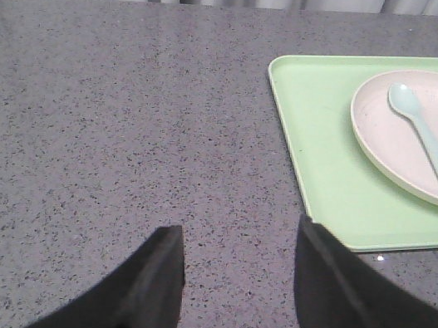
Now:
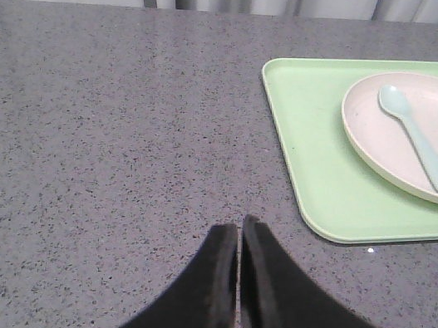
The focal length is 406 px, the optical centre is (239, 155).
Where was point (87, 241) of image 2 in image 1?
[92, 250]
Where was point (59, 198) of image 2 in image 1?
[62, 204]
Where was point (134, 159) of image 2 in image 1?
[138, 163]
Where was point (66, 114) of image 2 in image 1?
[68, 116]
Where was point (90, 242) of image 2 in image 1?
[94, 251]
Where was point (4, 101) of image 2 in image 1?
[6, 103]
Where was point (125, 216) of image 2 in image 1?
[129, 223]
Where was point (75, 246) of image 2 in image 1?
[79, 255]
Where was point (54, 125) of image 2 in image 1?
[57, 128]
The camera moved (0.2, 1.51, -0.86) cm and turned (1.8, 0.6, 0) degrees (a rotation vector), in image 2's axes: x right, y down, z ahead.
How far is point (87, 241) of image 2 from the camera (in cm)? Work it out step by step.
Match in image 1: (92, 250)
Lens distortion: small
Corrected for the turn = (92, 250) rotated by (-1.8, -0.6, 0) degrees = (86, 264)
Disparity in y = 264 - 241 = 23 px
Pixels from centre = 264 - 155 = 109 px
Depth = (focal length * move down - pixels from centre * move ahead) / disparity = (406 * 1.51 - 109 * (-0.86)) / 23 = (613.06 - (-93.74)) / 23 = 706.8 / 23 = 30.7 cm
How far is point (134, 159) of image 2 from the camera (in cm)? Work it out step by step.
Match in image 1: (138, 163)
Lens distortion: small
Corrected for the turn = (138, 163) rotated by (-1.8, -0.6, 0) degrees = (133, 176)
Disparity in y = 176 - 159 = 17 px
Pixels from centre = 176 - 155 = 21 px
Depth = (focal length * move down - pixels from centre * move ahead) / disparity = (406 * 1.51 - 21 * (-0.86)) / 17 = (613.06 - (-18.06)) / 17 = 631.12 / 17 = 37.1 cm
